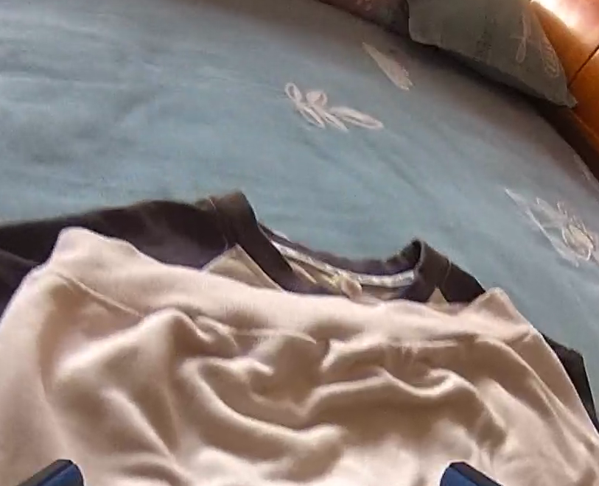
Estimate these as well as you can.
Question: What distance separates the cream shirt at pixel (269, 400) from the camera?
Answer: About 24.7 centimetres from the camera.

Question: Out of point (230, 91) and point (352, 393), which is closer in?
Answer: Point (352, 393) is closer.

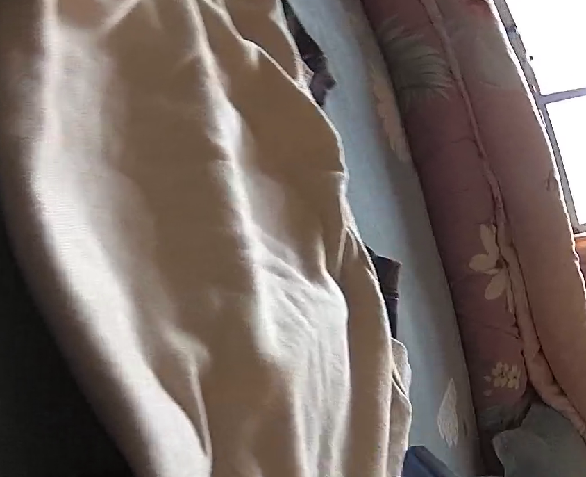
Question: What distance separates point (110, 348) from the camera?
Answer: About 10.3 centimetres from the camera.

Question: Out of point (538, 39) and point (23, 351), which is closer in?
Answer: Point (23, 351) is closer.

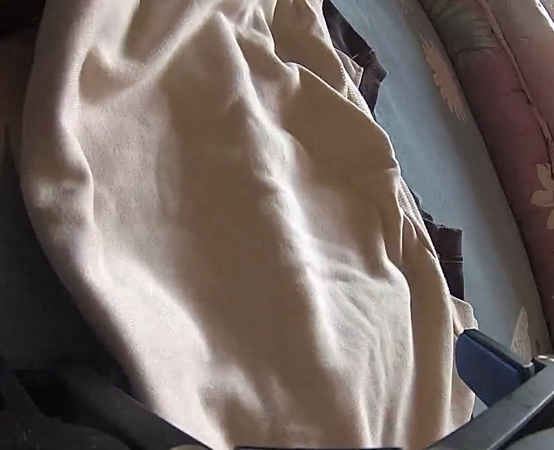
Question: What distance separates the pink floral quilt at pixel (508, 64) from the camera?
Answer: About 66.4 centimetres from the camera.

Question: Out of the dark garment at pixel (356, 51) and point (202, 325), which is closer in?
Answer: Point (202, 325) is closer.

